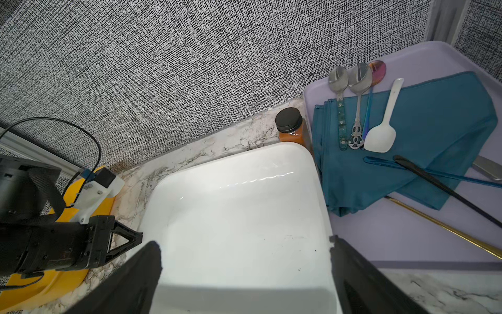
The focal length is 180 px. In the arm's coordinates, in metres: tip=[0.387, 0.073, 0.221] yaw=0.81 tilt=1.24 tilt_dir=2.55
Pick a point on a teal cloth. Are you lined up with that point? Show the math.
Teal cloth: at (443, 121)
Where the gripper would land, going straight down: (314, 295)
Error right in the image ~ 0.243 m
Error up in the image ~ 0.189 m
Image right, in the arm's axes = (cos(yaw), sin(yaw)) = (cos(0.81), sin(0.81)) = (0.689, 0.724)
Image up, in the arm's axes = (-sin(yaw), cos(yaw)) = (-0.724, 0.689)
Move = error right * image right + error up * image up = 0.243 * (0.689, 0.724) + 0.189 * (-0.724, 0.689) = (0.031, 0.306) m
New position = tip + move = (0.387, 0.073) + (0.031, 0.306) = (0.418, 0.379) m
Length of the move = sqrt(0.031**2 + 0.306**2) = 0.308 m
Lined up (within 0.02 m)? 0.308 >= 0.02, so no
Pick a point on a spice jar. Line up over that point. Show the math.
Spice jar: at (290, 121)
Where the gripper would land, going straight down: (314, 295)
Error right in the image ~ 0.032 m (as if seen from straight overhead; perspective puts the point's pixel left of the landing spot)
Error up in the image ~ 0.200 m
Image right, in the arm's axes = (cos(yaw), sin(yaw)) = (cos(0.81), sin(0.81)) = (0.689, 0.724)
Image up, in the arm's axes = (-sin(yaw), cos(yaw)) = (-0.724, 0.689)
Move = error right * image right + error up * image up = 0.032 * (0.689, 0.724) + 0.200 * (-0.724, 0.689) = (-0.123, 0.161) m
New position = tip + move = (0.387, 0.073) + (-0.123, 0.161) = (0.264, 0.234) m
Length of the move = sqrt((-0.123)**2 + 0.161**2) = 0.203 m
Lined up to begin with (within 0.02 m)? 0.203 >= 0.02, so no
